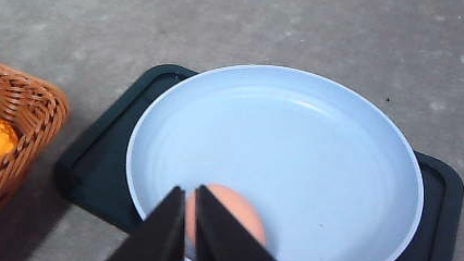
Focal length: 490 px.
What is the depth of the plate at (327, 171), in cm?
32.7
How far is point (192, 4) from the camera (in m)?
0.550
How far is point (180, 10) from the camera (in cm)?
54.0
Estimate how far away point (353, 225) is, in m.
0.325
